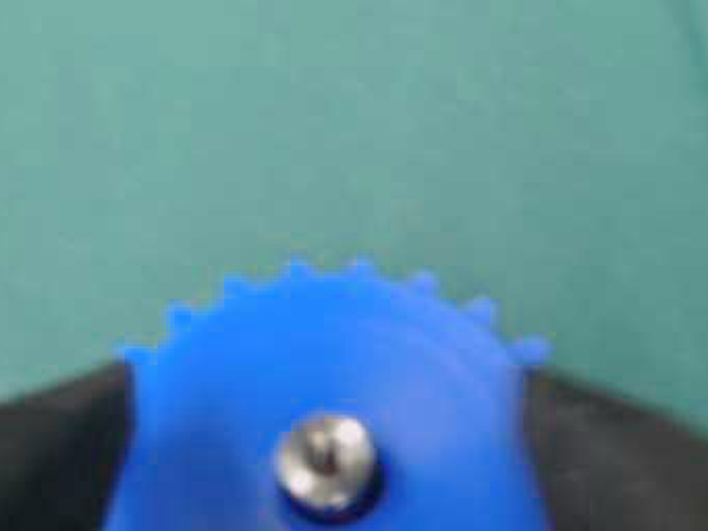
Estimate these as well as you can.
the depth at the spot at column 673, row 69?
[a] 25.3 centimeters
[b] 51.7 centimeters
a

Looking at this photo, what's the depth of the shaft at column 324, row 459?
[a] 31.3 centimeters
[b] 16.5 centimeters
b

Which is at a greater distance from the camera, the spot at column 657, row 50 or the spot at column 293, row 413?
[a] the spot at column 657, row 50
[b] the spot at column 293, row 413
a

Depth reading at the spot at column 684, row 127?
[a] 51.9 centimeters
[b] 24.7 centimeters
b

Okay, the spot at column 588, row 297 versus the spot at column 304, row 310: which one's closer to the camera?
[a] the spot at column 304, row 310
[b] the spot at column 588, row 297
a

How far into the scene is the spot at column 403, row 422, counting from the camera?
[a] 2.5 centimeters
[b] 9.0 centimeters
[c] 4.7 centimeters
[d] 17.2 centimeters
d

